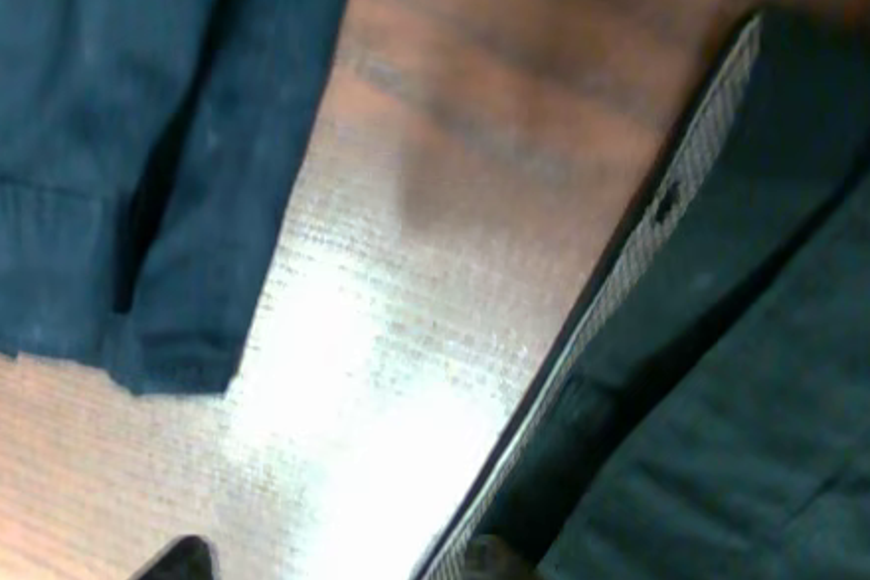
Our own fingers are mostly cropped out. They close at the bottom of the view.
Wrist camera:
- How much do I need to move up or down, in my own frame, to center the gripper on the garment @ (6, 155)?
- 49 millimetres up.
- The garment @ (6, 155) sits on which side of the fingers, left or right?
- Left.
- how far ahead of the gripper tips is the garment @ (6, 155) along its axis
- Around 63 millimetres.
